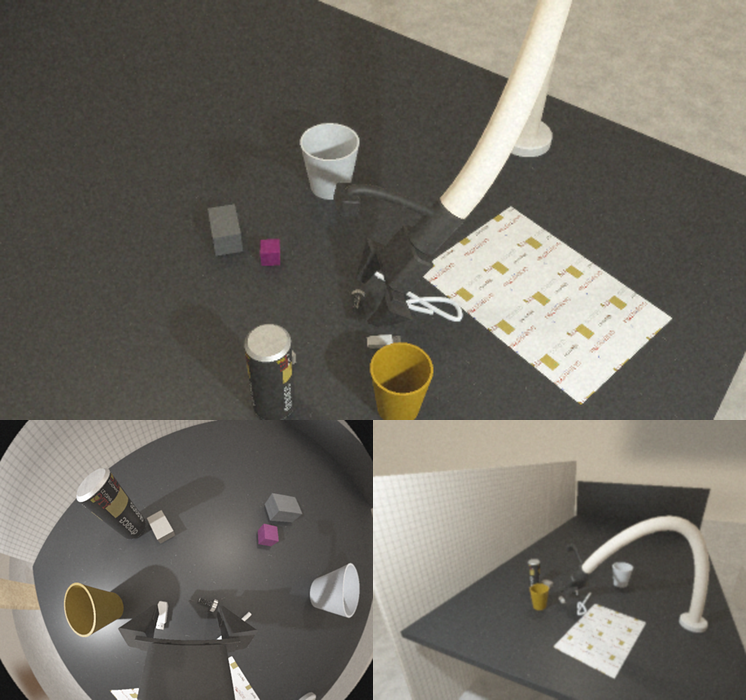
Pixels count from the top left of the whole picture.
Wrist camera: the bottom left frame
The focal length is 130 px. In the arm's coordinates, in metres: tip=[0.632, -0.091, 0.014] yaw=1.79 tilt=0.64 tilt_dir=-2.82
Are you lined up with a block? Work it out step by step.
Block: at (161, 527)
Going straight down, the gripper lands at: (190, 606)
Error right in the image ≈ -0.048 m
Error up in the image ≈ 0.125 m
Image right, in the arm's axes = (cos(yaw), sin(yaw)) = (cos(1.79), sin(1.79)) = (-0.217, 0.976)
Image up, in the arm's axes = (-sin(yaw), cos(yaw)) = (-0.976, -0.217)
Move = error right × image right + error up × image up = -0.048 × (-0.217, 0.976) + 0.125 × (-0.976, -0.217) = (-0.112, -0.074) m
Target = tip + move = (0.632, -0.091) + (-0.112, -0.074) = (0.520, -0.165) m
Length of the move = √((-0.112)² + (-0.074)²) = 0.134 m
Lined up (within 0.02 m)? 0.134 ≥ 0.02, so no
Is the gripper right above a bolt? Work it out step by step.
Bolt: at (209, 604)
Going straight down, the gripper lands at: (190, 606)
Error right in the image ≈ 0.030 m
Error up in the image ≈ 0.006 m
Image right, in the arm's axes = (cos(yaw), sin(yaw)) = (cos(1.79), sin(1.79)) = (-0.217, 0.976)
Image up, in the arm's axes = (-sin(yaw), cos(yaw)) = (-0.976, -0.217)
Move = error right × image right + error up × image up = 0.030 × (-0.217, 0.976) + 0.006 × (-0.976, -0.217) = (-0.012, 0.028) m
Target = tip + move = (0.632, -0.091) + (-0.012, 0.028) = (0.620, -0.063) m
Length of the move = √((-0.012)² + 0.028²) = 0.030 m
Lined up (within 0.02 m)? 0.030 ≥ 0.02, so no
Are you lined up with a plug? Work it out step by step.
Plug: at (162, 615)
Going straight down, the gripper lands at: (190, 606)
Error right in the image ≈ -0.041 m
Error up in the image ≈ -0.015 m
Image right, in the arm's axes = (cos(yaw), sin(yaw)) = (cos(1.79), sin(1.79)) = (-0.217, 0.976)
Image up, in the arm's axes = (-sin(yaw), cos(yaw)) = (-0.976, -0.217)
Move = error right × image right + error up × image up = -0.041 × (-0.217, 0.976) + (-0.015) × (-0.976, -0.217) = (0.024, -0.037) m
Target = tip + move = (0.632, -0.091) + (0.024, -0.037) = (0.656, -0.128) m
Length of the move = √(0.024² + (-0.037)²) = 0.044 m
Lined up (within 0.02 m)? 0.044 ≥ 0.02, so no
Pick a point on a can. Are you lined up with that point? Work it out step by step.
Can: at (111, 503)
Going straight down, the gripper lands at: (190, 606)
Error right in the image ≈ -0.090 m
Error up in the image ≈ 0.120 m
Image right, in the arm's axes = (cos(yaw), sin(yaw)) = (cos(1.79), sin(1.79)) = (-0.217, 0.976)
Image up, in the arm's axes = (-sin(yaw), cos(yaw)) = (-0.976, -0.217)
Move = error right × image right + error up × image up = -0.090 × (-0.217, 0.976) + 0.120 × (-0.976, -0.217) = (-0.098, -0.114) m
Target = tip + move = (0.632, -0.091) + (-0.098, -0.114) = (0.534, -0.205) m
Length of the move = √((-0.098)² + (-0.114)²) = 0.150 m
Lined up (within 0.02 m)? 0.150 ≥ 0.02, so no
